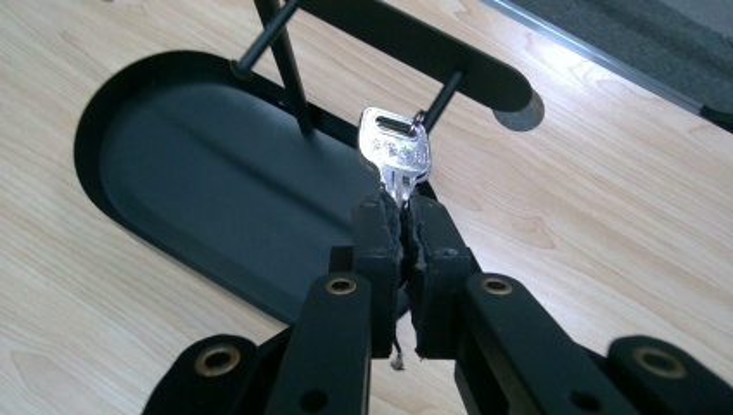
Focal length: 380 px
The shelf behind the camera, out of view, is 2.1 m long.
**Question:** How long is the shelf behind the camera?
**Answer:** The shelf behind the camera is 2.1 m long.

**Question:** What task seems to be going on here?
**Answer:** The gripper seems to be hanging a key on a black stand or taking it off.

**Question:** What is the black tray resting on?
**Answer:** A light wood-grain surface

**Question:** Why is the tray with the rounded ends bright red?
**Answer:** It isn't red; the tray is black.

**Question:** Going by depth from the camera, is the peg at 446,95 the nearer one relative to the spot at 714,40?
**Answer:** yes

